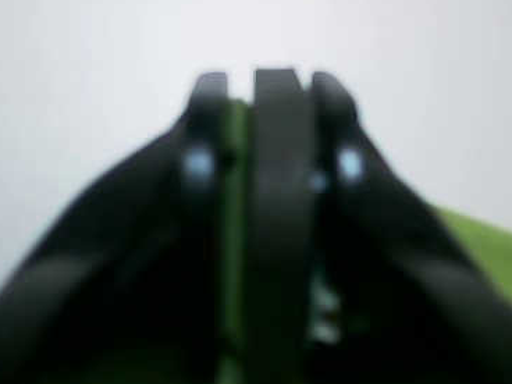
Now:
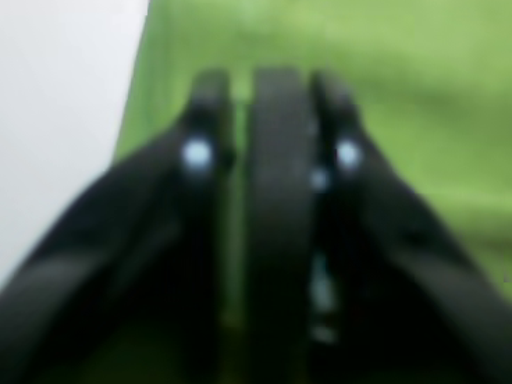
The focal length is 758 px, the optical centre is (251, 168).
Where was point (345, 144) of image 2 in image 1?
on the gripper
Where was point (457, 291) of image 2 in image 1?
on the gripper
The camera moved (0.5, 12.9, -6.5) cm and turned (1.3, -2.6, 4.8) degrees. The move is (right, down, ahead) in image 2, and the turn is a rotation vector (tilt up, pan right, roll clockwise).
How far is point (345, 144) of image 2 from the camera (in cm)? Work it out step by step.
In image 1: it moves with the camera, so can't triangulate
Depth ≈ 10.3 cm
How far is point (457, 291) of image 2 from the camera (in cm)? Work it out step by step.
In image 1: it moves with the camera, so can't triangulate
Depth ≈ 7.8 cm
